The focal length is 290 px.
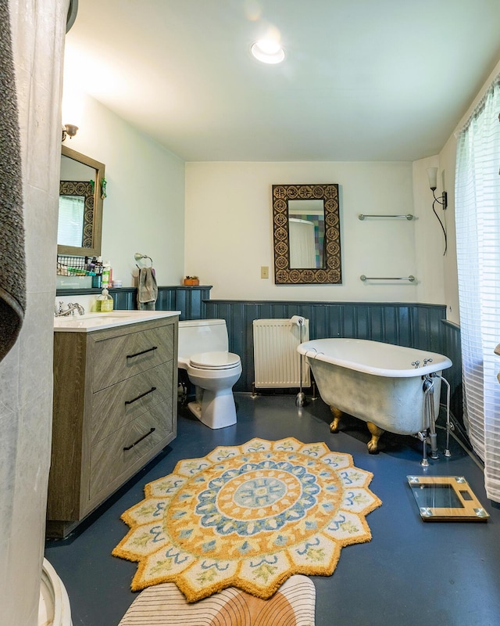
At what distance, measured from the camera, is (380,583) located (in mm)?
1057

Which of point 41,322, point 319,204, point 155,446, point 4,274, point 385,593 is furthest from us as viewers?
point 319,204

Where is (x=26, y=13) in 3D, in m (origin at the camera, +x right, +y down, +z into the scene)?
(-0.40, -0.54, 0.53)

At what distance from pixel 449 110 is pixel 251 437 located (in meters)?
2.76

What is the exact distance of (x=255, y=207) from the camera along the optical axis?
10.2 ft

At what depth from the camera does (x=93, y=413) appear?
1289 mm

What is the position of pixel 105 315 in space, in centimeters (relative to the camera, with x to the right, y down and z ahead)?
(-95, 2, 190)

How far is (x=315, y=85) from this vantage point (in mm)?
1855

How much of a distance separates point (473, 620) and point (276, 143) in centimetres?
310

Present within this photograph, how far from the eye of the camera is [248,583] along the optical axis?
1.04 metres

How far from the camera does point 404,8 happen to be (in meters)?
1.32

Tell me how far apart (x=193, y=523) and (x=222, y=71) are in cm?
244

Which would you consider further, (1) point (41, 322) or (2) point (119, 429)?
(2) point (119, 429)

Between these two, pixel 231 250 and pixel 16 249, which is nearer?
pixel 16 249

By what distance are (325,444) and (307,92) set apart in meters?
2.39

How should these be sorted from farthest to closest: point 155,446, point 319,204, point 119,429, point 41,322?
1. point 319,204
2. point 155,446
3. point 119,429
4. point 41,322

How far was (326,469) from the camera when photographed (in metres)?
1.76

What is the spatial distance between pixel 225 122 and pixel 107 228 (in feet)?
4.10

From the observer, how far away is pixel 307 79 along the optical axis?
5.90ft

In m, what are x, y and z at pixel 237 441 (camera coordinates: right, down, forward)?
(-0.09, 0.92, 2.09)

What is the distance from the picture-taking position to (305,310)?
3.05 m

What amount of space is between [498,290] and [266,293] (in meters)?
1.97
